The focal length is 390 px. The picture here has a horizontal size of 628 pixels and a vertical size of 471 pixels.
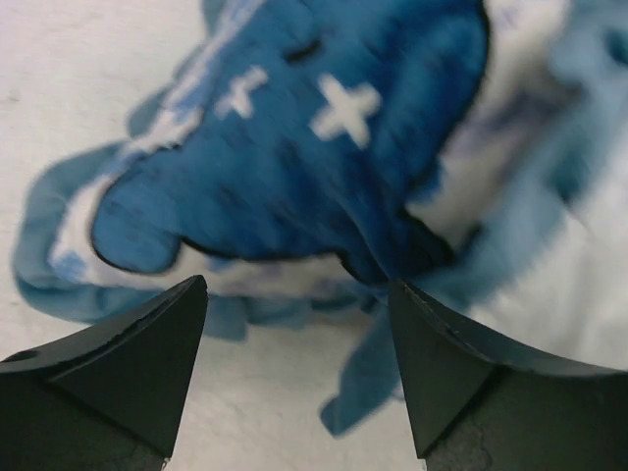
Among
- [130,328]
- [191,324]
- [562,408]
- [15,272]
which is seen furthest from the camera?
[15,272]

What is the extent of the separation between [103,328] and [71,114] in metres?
0.25

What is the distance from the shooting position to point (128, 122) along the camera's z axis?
0.924 feet

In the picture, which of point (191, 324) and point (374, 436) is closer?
point (191, 324)

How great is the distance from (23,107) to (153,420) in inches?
10.68

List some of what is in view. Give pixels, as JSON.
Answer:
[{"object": "dark blue bear applique", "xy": [295, 167]}]

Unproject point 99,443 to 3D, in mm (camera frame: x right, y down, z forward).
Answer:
(-42, 41, 73)

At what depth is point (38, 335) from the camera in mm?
257

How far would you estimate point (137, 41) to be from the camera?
0.29 metres

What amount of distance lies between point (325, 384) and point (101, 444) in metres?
0.26

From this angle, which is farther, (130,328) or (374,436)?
(374,436)

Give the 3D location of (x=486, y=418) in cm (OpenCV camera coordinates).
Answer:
(3.0, 3.2, 6.6)

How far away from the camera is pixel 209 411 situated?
0.29 meters

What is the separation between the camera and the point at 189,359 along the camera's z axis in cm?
12.6

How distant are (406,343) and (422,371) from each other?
0.056 ft

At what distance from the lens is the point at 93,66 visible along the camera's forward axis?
27.8cm

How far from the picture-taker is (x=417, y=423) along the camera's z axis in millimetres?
109

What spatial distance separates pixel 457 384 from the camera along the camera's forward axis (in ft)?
0.26
